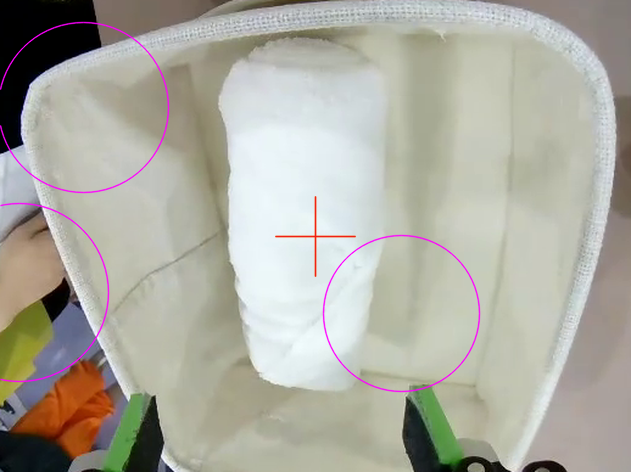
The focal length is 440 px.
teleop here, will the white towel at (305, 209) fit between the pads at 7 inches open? Yes.
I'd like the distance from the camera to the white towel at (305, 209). Roughly 8.4 inches.
